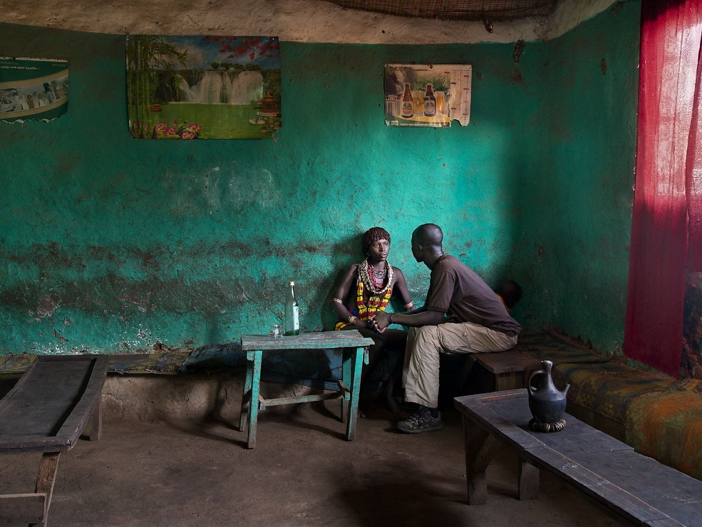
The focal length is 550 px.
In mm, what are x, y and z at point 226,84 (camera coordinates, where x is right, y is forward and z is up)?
(-937, 4149, 1347)

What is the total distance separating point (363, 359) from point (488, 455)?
1.30 meters

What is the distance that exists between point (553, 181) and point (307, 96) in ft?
6.72

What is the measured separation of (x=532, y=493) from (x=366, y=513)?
0.84m

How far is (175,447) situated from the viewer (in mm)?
3486

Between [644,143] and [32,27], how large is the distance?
4.23m

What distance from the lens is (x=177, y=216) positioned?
13.9 feet

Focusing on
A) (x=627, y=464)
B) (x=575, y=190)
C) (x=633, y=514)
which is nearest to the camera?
(x=633, y=514)

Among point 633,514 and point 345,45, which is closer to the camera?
point 633,514

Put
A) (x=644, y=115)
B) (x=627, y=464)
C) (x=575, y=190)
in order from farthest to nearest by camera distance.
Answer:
(x=575, y=190) → (x=644, y=115) → (x=627, y=464)

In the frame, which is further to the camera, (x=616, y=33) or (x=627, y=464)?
(x=616, y=33)

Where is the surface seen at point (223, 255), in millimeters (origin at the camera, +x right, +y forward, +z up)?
(-992, 4279, 62)

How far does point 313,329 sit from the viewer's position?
14.5 feet

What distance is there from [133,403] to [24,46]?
2677 millimetres

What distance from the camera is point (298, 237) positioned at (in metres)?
4.35

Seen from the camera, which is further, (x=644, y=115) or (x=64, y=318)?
(x=64, y=318)

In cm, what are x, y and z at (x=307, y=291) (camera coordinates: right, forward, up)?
(-35, 439, -23)

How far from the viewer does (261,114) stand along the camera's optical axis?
13.8 feet

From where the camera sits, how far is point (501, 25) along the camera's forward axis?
4364 mm

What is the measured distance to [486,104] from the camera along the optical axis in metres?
4.44

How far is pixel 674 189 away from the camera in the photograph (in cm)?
300

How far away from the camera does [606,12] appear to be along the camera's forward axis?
12.0ft

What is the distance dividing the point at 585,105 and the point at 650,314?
5.29 ft
